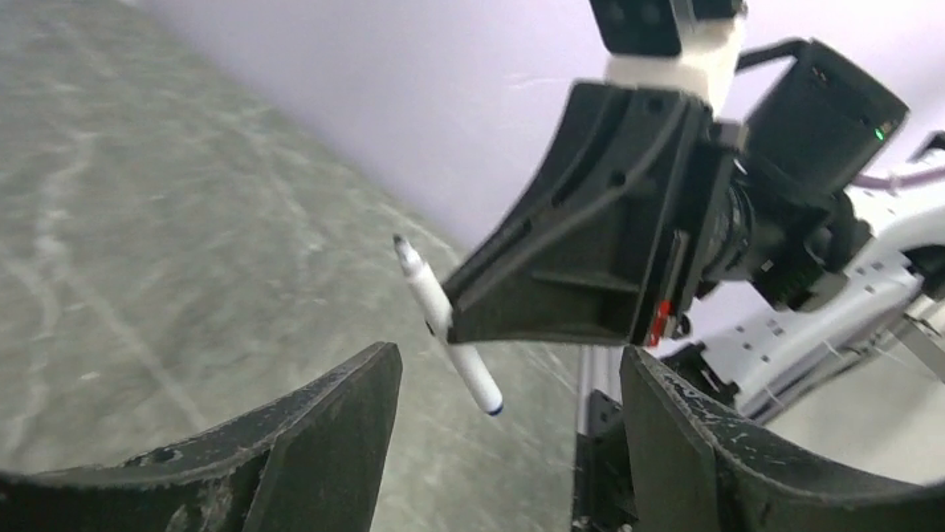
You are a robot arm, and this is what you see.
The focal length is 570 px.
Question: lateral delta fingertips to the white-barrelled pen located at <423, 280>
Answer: 0.028 meters left

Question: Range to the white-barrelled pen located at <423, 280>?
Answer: About 0.178 meters

